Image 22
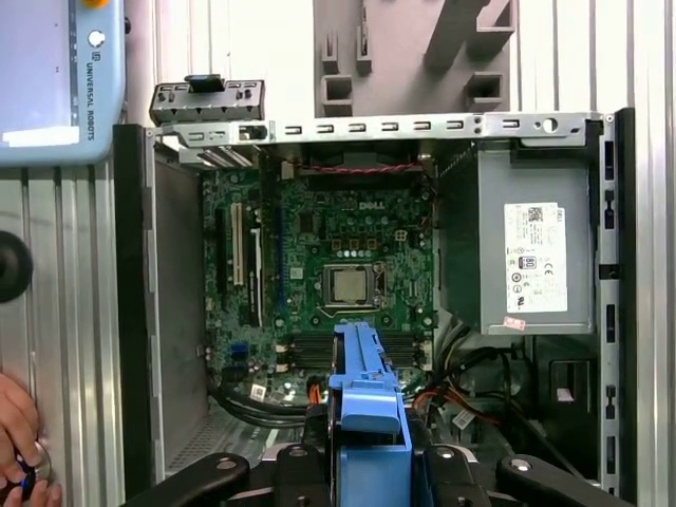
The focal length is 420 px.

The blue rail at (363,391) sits 5 inches from the camera.
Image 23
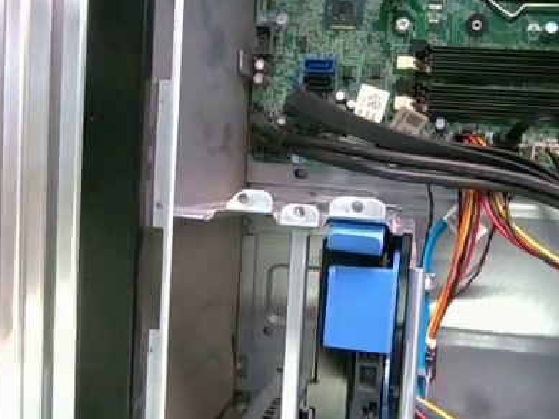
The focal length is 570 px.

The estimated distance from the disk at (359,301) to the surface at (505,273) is 7 inches.
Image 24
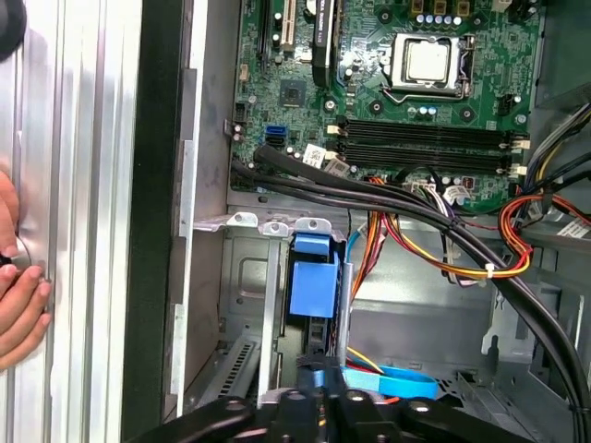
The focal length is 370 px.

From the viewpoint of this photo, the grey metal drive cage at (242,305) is 13 inches away.
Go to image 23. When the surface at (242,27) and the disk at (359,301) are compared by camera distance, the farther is the surface at (242,27).
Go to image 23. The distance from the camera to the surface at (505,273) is 12 inches.
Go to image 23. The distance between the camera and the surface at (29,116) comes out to 15 inches.
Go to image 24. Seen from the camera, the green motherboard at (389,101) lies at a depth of 12 inches.
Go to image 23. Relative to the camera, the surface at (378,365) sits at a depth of 7 inches.
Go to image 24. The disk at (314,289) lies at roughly 7 inches from the camera.
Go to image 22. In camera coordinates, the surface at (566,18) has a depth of 17 inches.
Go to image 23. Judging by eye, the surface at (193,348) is 10 inches from the camera.
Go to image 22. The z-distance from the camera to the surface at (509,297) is 12 inches.
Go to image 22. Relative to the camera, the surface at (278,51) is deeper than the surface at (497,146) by 6 inches.
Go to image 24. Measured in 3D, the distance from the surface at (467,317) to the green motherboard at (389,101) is 8 inches.
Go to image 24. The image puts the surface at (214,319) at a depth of 12 inches.
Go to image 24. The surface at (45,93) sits 13 inches from the camera.
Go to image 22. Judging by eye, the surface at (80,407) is 19 inches from the camera.
